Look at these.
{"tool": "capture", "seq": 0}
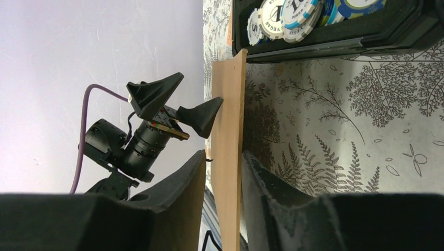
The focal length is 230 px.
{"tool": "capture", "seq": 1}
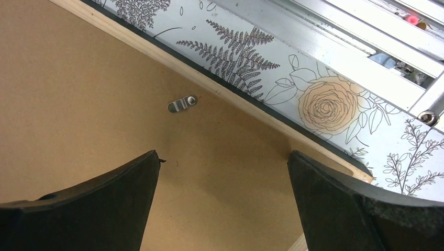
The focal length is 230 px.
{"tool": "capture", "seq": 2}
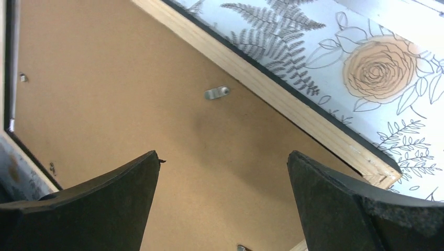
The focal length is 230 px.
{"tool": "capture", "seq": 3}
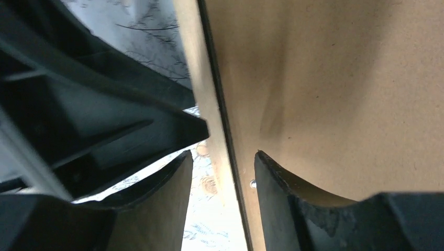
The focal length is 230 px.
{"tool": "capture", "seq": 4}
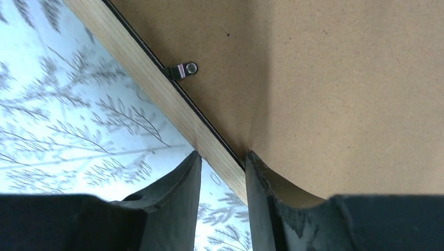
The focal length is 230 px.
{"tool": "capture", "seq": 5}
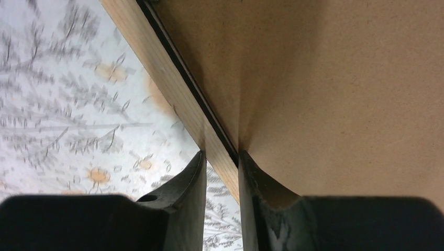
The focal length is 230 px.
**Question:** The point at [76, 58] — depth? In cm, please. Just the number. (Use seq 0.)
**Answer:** 53.0

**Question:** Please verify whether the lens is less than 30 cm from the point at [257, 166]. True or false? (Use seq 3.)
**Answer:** true

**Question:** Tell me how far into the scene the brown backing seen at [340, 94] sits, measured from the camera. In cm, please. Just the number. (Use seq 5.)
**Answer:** 12.8

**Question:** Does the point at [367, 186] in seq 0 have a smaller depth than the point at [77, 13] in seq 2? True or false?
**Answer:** true

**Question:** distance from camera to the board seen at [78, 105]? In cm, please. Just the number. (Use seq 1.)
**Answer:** 18.3

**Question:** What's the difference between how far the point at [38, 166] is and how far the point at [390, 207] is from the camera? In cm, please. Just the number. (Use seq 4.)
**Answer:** 11.9

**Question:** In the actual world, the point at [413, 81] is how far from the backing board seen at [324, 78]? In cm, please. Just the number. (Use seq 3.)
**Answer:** 4.5

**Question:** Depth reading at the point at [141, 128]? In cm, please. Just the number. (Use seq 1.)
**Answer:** 17.6

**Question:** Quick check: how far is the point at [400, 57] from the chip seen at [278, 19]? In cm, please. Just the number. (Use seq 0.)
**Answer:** 9.5

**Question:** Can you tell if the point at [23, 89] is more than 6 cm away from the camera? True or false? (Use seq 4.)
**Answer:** true

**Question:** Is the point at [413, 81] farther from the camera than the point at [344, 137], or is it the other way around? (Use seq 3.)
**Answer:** point at [344, 137]

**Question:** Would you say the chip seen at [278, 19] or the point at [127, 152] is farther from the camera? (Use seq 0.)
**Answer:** point at [127, 152]

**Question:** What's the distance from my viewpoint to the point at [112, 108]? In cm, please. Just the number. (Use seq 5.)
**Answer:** 14.9

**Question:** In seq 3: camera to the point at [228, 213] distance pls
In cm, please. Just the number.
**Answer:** 21.3

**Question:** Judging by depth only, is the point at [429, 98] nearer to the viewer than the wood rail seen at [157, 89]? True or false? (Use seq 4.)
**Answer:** false

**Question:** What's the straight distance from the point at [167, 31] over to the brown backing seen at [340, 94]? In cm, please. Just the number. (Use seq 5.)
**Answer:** 10.1

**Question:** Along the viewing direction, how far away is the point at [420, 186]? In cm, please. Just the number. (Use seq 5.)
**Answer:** 16.7

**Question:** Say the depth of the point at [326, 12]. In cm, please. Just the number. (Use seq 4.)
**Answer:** 13.4

